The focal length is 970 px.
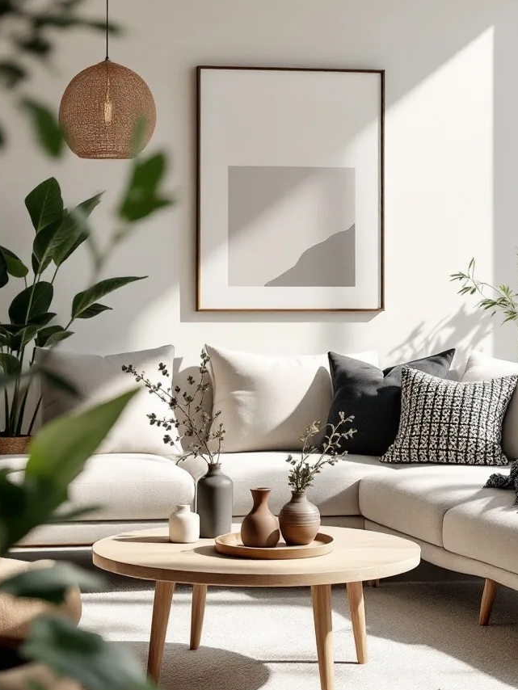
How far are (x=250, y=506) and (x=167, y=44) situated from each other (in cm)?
247

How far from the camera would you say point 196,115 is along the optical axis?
4.99m

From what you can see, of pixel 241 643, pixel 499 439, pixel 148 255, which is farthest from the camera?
pixel 148 255

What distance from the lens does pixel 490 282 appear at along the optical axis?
17.3 ft

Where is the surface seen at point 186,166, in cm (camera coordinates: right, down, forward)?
(-38, -92, 504)

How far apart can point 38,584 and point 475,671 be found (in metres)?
2.40

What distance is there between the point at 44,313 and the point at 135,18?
1620 mm

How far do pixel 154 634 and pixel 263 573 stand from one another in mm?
443

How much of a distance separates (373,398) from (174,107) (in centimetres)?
183

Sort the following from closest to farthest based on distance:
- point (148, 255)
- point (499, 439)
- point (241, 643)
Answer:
point (241, 643), point (499, 439), point (148, 255)

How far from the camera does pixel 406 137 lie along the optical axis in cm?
522

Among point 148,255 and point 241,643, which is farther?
point 148,255

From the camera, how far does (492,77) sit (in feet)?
17.5

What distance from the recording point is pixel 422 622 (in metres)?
3.37

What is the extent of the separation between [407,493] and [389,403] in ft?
2.88

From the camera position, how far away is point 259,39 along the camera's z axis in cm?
509

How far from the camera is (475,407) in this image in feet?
13.8

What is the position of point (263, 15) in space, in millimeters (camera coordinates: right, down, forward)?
(21, -1707, 5094)

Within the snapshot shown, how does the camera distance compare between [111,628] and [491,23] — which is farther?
[491,23]

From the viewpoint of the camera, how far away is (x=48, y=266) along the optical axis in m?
4.81

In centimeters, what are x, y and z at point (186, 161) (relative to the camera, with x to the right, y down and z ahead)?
(-38, -94, 505)

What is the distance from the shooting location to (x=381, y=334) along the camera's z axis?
16.9ft
